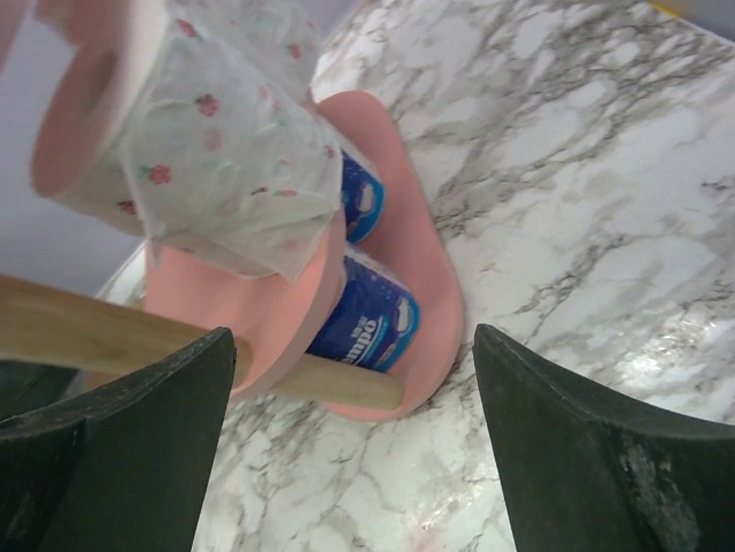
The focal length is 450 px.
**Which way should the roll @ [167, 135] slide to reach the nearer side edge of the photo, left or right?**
left

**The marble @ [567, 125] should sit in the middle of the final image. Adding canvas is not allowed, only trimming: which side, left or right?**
left

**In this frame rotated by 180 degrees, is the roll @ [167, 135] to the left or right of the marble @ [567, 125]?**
right

